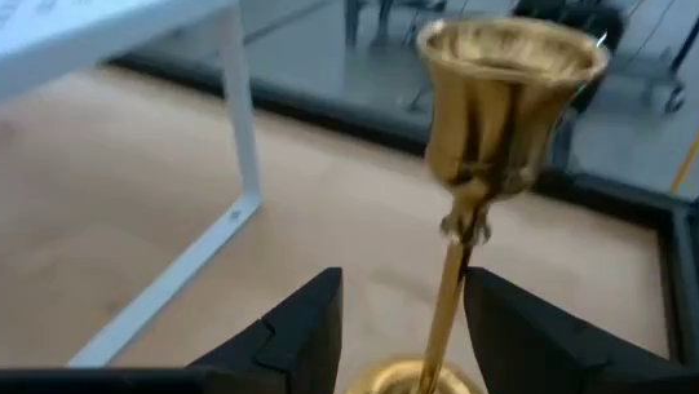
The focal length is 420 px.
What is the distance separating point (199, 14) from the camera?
0.177 meters

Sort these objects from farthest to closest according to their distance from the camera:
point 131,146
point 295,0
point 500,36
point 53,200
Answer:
point 295,0 → point 131,146 → point 53,200 → point 500,36

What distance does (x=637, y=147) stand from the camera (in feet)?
6.231

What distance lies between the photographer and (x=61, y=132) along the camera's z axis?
34.1 cm

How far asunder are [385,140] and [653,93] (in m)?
2.655

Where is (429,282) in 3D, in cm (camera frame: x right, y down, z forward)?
(4.5, 4.8, 23.2)

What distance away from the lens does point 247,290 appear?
0.742 ft

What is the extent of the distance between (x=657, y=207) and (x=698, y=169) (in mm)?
2020

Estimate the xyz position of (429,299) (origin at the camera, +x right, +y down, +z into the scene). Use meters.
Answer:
(0.043, 0.055, 0.223)

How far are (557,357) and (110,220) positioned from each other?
274mm

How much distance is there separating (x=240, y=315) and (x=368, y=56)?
2578 millimetres

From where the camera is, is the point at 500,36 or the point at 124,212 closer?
the point at 500,36

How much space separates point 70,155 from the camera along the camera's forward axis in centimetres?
31.7

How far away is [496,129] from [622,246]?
0.758 feet

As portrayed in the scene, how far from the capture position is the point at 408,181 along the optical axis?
302 millimetres

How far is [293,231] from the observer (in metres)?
0.261

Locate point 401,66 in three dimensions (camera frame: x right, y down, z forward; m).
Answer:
(0.310, -0.775, 2.507)

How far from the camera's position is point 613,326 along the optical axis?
20.9 cm

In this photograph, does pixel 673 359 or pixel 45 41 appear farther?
pixel 673 359

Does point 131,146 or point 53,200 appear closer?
point 53,200

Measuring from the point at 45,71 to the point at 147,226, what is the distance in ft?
0.490

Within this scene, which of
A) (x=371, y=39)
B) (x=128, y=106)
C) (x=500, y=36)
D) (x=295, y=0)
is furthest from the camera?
(x=295, y=0)

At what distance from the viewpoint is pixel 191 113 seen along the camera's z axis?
371mm
